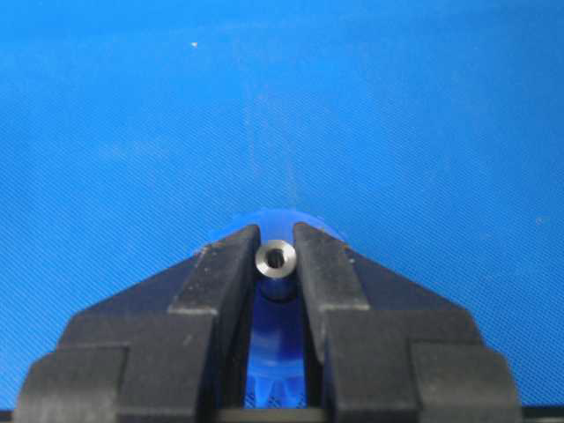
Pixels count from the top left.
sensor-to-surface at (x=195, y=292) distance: 4.2 in
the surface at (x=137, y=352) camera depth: 3.3 in
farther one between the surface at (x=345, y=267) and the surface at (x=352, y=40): the surface at (x=352, y=40)
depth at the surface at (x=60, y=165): 9.1 in
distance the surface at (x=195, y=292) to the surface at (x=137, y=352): 0.9 in
